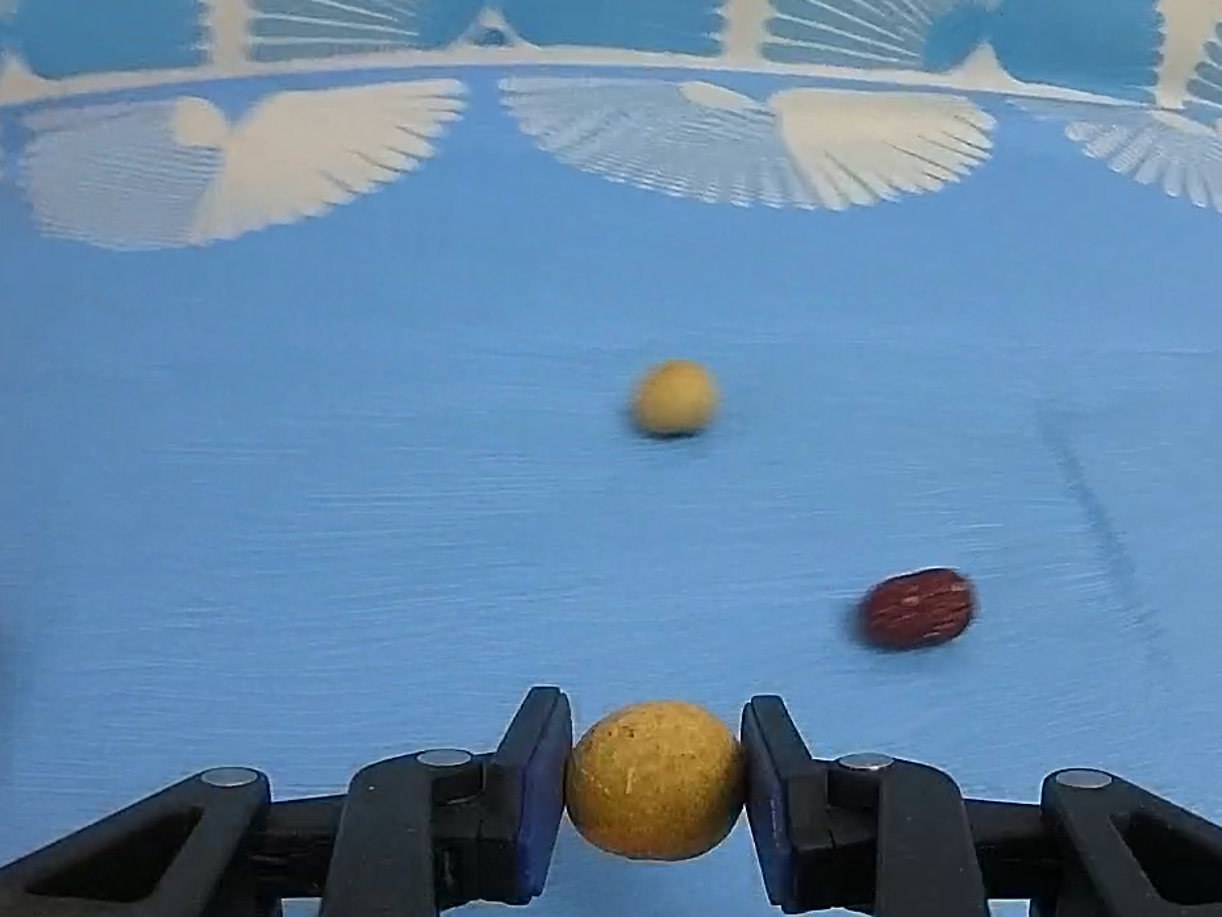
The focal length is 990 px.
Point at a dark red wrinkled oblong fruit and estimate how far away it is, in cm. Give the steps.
Pixel: (917, 608)
Edge pixels: (854, 623), (976, 599)
Size in the image = √((976 - 854)² + (623 - 599)²) = 124 px
Physical size ≈ 3.4 cm
Distance from the camera = focal length × physical size / size in the image = 990 × 3.4 / 124 = 27.1 cm
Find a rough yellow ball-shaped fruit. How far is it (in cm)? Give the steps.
Pixel: (654, 779)
Edge pixels: (655, 701), (655, 861)
Size in the image = 861 - 701 = 160 px
Physical size ≈ 2.2 cm
Distance from the camera = focal length × physical size / size in the image = 990 × 2.2 / 160 = 13.6 cm
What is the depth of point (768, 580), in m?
0.278
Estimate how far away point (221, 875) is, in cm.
7.3
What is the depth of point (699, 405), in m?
0.315
